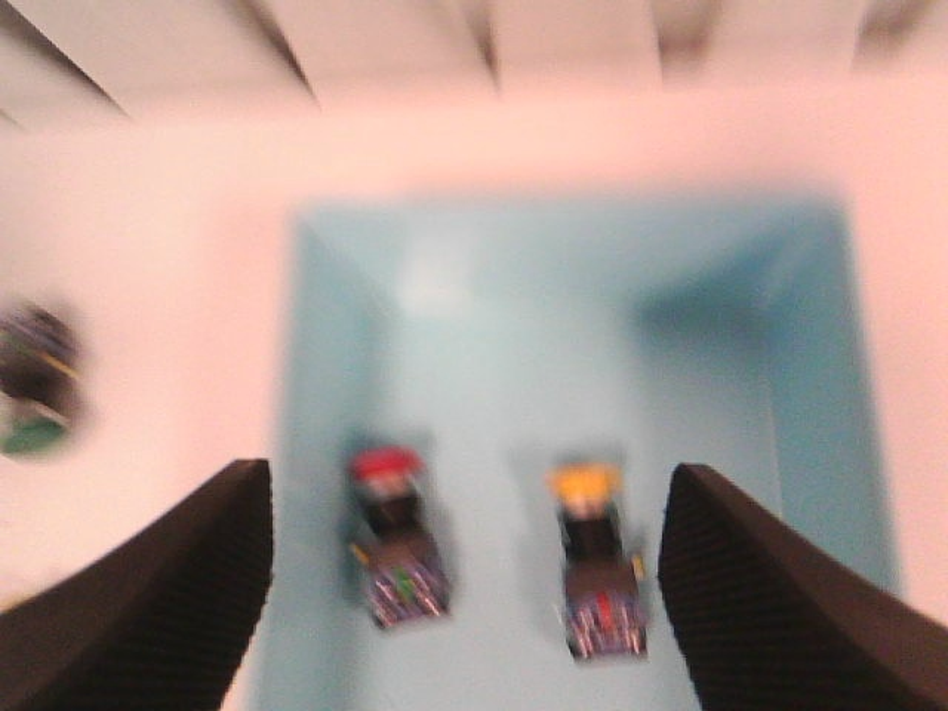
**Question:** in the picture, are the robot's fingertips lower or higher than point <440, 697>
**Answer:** Higher.

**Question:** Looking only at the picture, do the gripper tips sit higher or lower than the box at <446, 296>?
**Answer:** Lower.

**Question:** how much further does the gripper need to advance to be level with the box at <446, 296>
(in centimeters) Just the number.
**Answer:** 28.7

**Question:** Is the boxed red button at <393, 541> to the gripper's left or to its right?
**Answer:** left

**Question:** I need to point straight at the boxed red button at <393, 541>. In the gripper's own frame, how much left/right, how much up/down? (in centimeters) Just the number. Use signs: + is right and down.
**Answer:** [-3.8, 13.6]

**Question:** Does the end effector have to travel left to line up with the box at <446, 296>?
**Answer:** Yes.

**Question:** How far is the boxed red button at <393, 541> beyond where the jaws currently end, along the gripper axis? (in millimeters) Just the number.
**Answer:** 186

